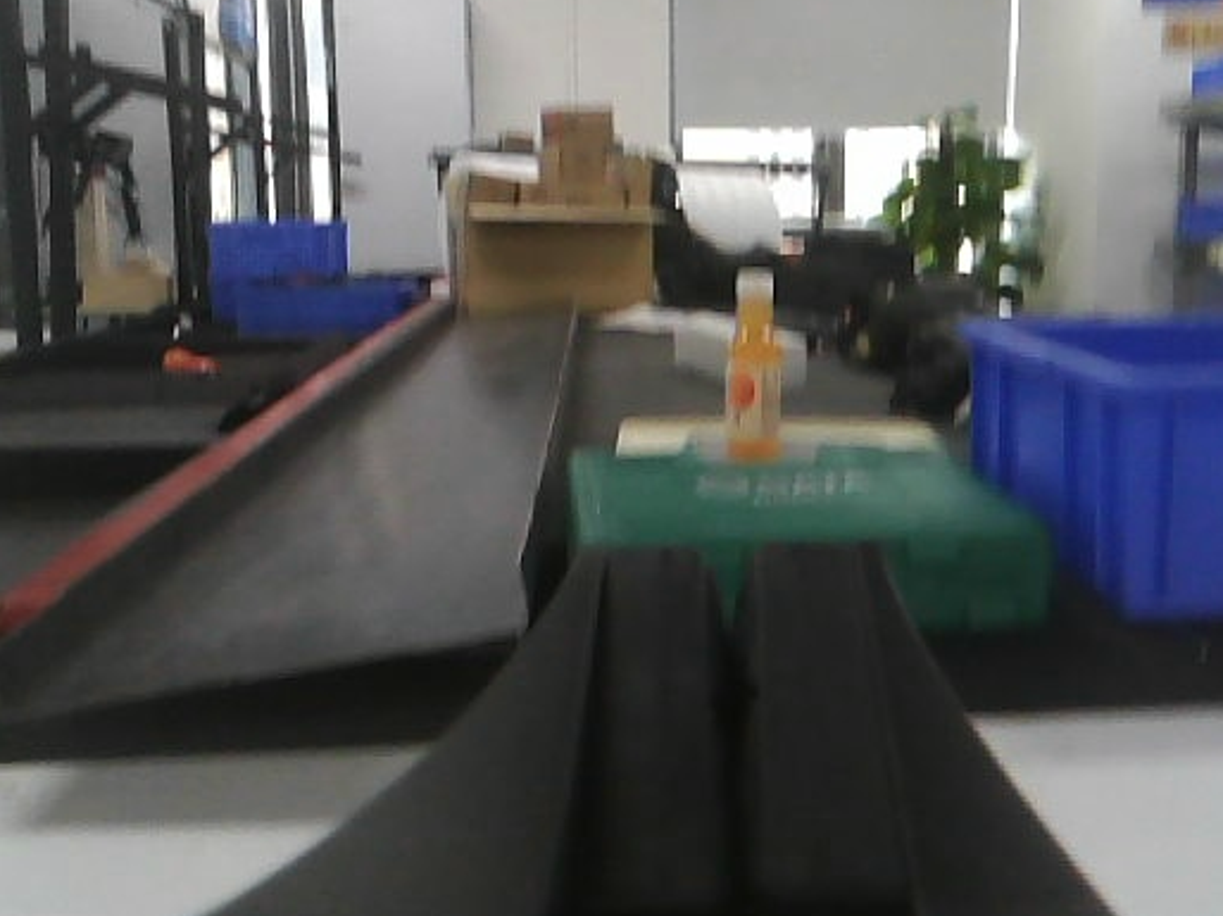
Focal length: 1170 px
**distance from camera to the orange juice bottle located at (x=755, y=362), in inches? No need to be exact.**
50 inches.

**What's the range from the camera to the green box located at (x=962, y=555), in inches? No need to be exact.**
32 inches.

